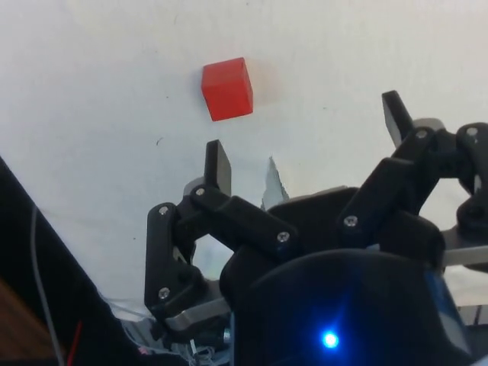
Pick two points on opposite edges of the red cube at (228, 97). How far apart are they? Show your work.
Physical span ≈ 6.6 cm
Opposite edges: (220, 62), (233, 117)
Span in the image = √((233 − 220)² + (117 − 62)²) = 57 px
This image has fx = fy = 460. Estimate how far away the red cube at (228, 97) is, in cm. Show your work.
Distance = focal length × physical span / span in the image = 460 × 6.6 / 57 = 53.3 cm
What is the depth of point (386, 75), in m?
0.560
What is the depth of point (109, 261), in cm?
82.0
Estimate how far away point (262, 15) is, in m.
0.512
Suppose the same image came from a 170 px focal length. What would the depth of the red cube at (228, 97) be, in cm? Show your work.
Distance = focal length × physical span / span in the image = 170 × 6.6 / 57 = 19.7 cm
